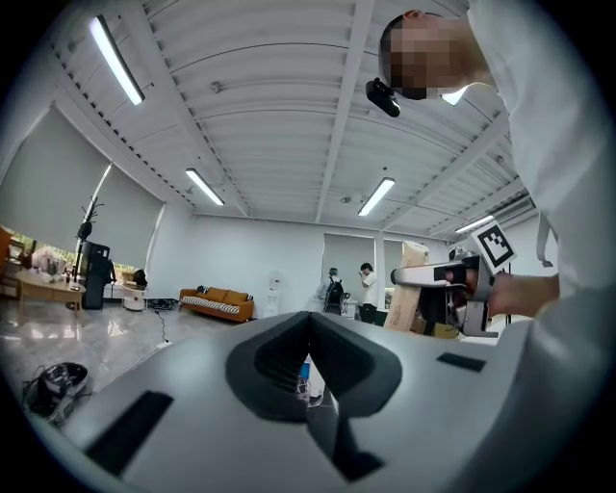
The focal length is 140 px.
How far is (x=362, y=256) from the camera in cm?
378.9

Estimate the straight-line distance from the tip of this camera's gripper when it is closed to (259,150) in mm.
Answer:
2425

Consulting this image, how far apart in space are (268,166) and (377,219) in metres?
3.06

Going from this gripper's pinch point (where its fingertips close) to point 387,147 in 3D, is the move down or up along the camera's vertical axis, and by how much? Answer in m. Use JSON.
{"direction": "up", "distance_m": 1.378}

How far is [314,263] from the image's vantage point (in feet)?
11.94

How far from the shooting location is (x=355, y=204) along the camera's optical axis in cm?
315.8

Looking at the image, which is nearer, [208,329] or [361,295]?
[208,329]

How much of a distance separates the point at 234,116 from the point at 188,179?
2.08m

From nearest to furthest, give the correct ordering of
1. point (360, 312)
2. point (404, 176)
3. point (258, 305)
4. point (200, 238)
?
point (404, 176) → point (360, 312) → point (258, 305) → point (200, 238)

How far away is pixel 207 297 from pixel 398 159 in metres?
4.82

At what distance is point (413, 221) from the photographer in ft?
11.74

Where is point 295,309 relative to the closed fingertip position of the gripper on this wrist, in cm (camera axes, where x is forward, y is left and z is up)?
(320.4, 28.7, -152.3)

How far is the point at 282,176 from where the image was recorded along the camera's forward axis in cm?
247.1

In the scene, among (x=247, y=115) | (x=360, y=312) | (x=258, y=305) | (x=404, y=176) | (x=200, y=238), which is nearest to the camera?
(x=247, y=115)

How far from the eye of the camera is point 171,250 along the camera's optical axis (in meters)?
3.12

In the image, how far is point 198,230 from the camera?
3.75 metres

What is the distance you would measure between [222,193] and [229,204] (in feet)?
1.93

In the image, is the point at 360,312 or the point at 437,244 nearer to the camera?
the point at 360,312

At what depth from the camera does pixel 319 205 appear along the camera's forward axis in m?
2.98

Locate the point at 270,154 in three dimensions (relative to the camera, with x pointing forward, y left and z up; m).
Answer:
(1.970, 0.556, 1.368)

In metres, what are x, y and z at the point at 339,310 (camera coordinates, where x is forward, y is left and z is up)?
(2.498, -0.583, -1.220)

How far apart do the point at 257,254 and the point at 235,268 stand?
0.69 metres

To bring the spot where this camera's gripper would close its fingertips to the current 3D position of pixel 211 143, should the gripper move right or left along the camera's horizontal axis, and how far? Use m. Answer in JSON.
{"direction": "left", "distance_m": 1.463}

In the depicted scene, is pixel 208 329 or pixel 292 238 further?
pixel 292 238

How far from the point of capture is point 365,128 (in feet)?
4.66

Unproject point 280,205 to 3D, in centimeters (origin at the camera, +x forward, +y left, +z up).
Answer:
(350.3, 67.0, 96.4)

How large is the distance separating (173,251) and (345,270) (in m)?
4.73
